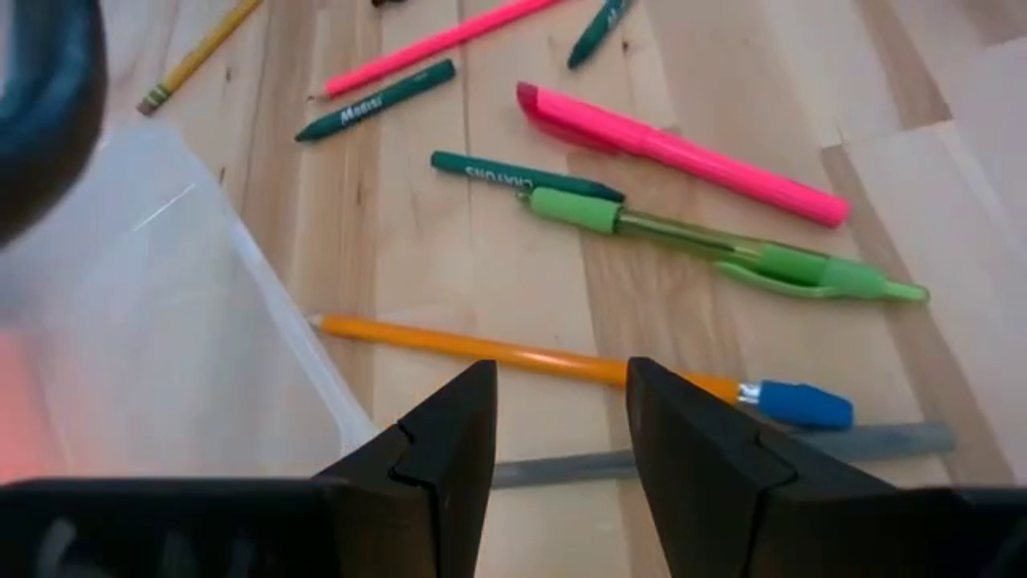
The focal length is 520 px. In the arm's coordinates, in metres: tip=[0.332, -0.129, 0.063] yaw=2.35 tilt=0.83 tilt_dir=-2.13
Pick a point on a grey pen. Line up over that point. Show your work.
Grey pen: at (880, 442)
Going straight down, the gripper lands at: (601, 443)
Error right in the image ≈ 0.079 m
Error up in the image ≈ -0.005 m
Image right, in the arm's axes = (cos(yaw), sin(yaw)) = (cos(2.35), sin(2.35)) = (-0.703, 0.711)
Image up, in the arm's axes = (-sin(yaw), cos(yaw)) = (-0.711, -0.703)
Move = error right * image right + error up * image up = 0.079 * (-0.703, 0.711) + (-0.005) * (-0.711, -0.703) = (-0.052, 0.060) m
Target = tip + move = (0.332, -0.129) + (-0.052, 0.060) = (0.280, -0.069) m
Length of the move = sqrt((-0.052)^2 + 0.060^2) = 0.079 m
Lined up already (within 0.02 m)? 0.079 >= 0.02, so no
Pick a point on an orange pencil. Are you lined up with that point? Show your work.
Orange pencil: at (530, 357)
Going straight down, the gripper lands at: (601, 443)
Error right in the image ≈ -0.021 m
Error up in the image ≈ 0.030 m
Image right, in the arm's axes = (cos(yaw), sin(yaw)) = (cos(2.35), sin(2.35)) = (-0.703, 0.711)
Image up, in the arm's axes = (-sin(yaw), cos(yaw)) = (-0.711, -0.703)
Move = error right * image right + error up * image up = -0.021 * (-0.703, 0.711) + 0.030 * (-0.711, -0.703) = (-0.007, -0.036) m
Target = tip + move = (0.332, -0.129) + (-0.007, -0.036) = (0.325, -0.165) m
Length of the move = sqrt((-0.007)^2 + (-0.036)^2) = 0.037 m
Lined up (within 0.02 m)? 0.037 >= 0.02, so no
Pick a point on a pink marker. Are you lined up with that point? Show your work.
Pink marker: at (682, 153)
Going straight down, the gripper lands at: (601, 443)
Error right in the image ≈ 0.040 m
Error up in the image ≈ 0.100 m
Image right, in the arm's axes = (cos(yaw), sin(yaw)) = (cos(2.35), sin(2.35)) = (-0.703, 0.711)
Image up, in the arm's axes = (-sin(yaw), cos(yaw)) = (-0.711, -0.703)
Move = error right * image right + error up * image up = 0.040 * (-0.703, 0.711) + 0.100 * (-0.711, -0.703) = (-0.099, -0.042) m
Target = tip + move = (0.332, -0.129) + (-0.099, -0.042) = (0.233, -0.171) m
Length of the move = sqrt((-0.099)^2 + (-0.042)^2) = 0.108 m
Lined up (within 0.02 m)? 0.108 >= 0.02, so no
